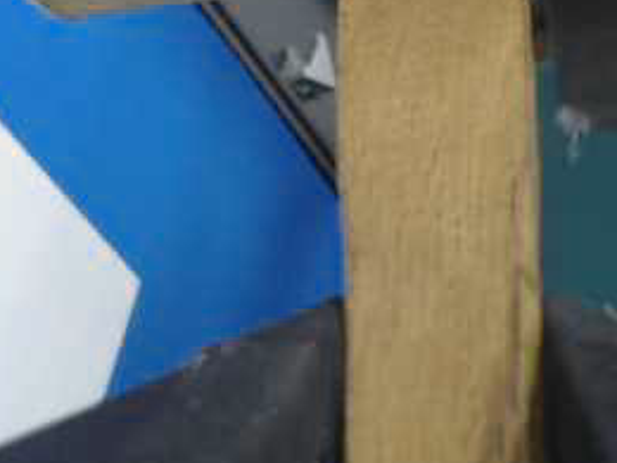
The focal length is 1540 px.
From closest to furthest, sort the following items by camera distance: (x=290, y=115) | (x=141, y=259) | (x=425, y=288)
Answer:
(x=425, y=288) → (x=141, y=259) → (x=290, y=115)

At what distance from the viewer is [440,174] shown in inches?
5.76

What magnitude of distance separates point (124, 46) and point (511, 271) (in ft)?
1.48

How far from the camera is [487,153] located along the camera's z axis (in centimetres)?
14.6

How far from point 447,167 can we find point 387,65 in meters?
0.01

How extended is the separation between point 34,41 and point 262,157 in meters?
0.14

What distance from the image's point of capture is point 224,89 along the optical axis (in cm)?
63.5

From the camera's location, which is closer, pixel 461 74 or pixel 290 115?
pixel 461 74

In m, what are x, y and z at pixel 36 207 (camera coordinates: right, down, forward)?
(-0.085, -0.007, 0.498)

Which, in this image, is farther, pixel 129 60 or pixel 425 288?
pixel 129 60

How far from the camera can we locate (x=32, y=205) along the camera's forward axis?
49.7 centimetres

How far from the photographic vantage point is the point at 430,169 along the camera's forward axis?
0.482 feet

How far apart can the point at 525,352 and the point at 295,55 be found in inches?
21.71

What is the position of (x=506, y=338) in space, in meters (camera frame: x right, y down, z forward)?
(0.018, 0.010, 0.138)

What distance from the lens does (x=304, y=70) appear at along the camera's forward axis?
0.68m

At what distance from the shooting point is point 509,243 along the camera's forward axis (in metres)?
0.14

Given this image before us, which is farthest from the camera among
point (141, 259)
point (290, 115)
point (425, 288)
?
point (290, 115)

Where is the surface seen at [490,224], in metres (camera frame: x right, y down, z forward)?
(0.017, -0.001, 0.143)

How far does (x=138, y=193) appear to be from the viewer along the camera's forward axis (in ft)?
1.82

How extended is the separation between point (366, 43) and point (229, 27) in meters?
0.50

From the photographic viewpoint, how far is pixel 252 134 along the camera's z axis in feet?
2.11

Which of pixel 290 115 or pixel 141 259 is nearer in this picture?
pixel 141 259

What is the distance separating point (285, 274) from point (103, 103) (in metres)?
0.12
